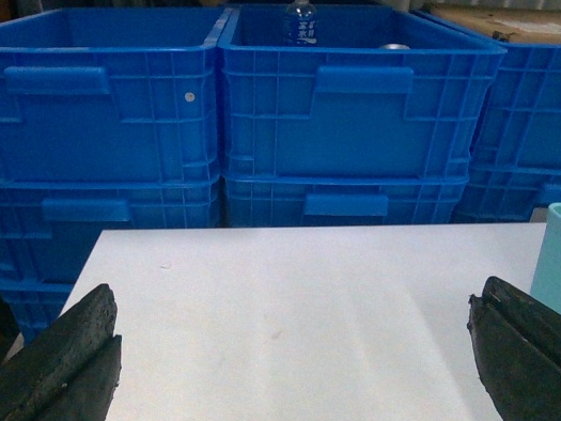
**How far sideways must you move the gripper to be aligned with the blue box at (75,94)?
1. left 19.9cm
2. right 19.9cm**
1

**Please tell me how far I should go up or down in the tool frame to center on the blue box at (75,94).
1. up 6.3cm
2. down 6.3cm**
2

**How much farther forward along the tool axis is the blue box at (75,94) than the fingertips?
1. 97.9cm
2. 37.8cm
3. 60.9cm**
2

